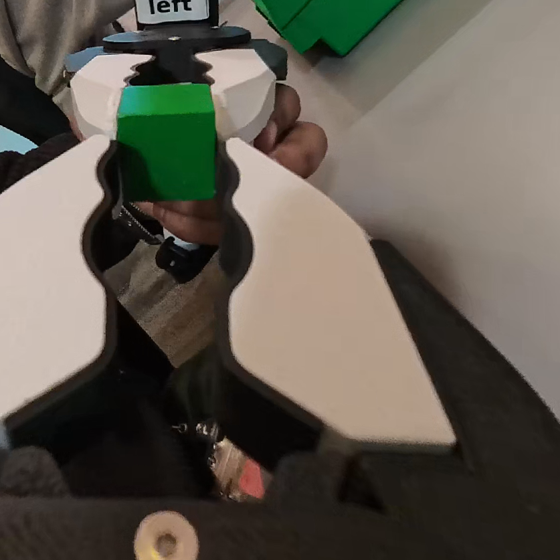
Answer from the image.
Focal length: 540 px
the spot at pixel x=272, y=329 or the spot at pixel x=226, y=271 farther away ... the spot at pixel x=226, y=271
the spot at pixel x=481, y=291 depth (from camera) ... 20.8 cm
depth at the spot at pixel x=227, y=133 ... 15.1 cm
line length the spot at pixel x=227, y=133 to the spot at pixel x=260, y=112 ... 2.2 cm
